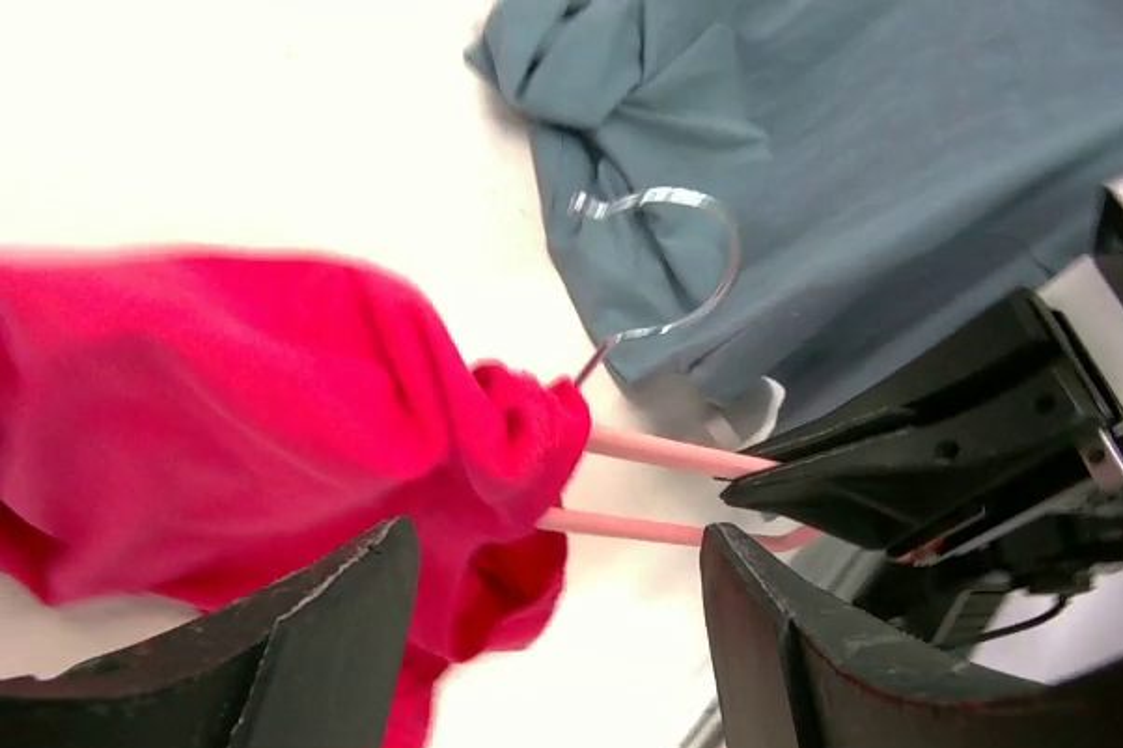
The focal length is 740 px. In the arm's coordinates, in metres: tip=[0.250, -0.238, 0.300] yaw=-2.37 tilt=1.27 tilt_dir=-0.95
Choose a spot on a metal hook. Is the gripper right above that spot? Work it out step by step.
Metal hook: at (594, 209)
Going straight down, the gripper lands at: (348, 652)
Offset right in the image ≈ 0.133 m
Offset up in the image ≈ 0.312 m
Image right, in the arm's axes = (cos(yaw), sin(yaw)) = (cos(-2.37), sin(-2.37)) = (-0.717, -0.697)
Image up, in the arm's axes = (-sin(yaw), cos(yaw)) = (0.697, -0.717)
Move = offset right × image right + offset up × image up = 0.133 × (-0.717, -0.697) + 0.312 × (0.697, -0.717) = (0.122, -0.316) m
Goal = tip + move = (0.250, -0.238) + (0.122, -0.316) = (0.372, -0.554) m
Length of the move = √(0.122² + (-0.316)²) = 0.339 m
Lined up (within 0.02 m)? 0.339 ≥ 0.02, so no
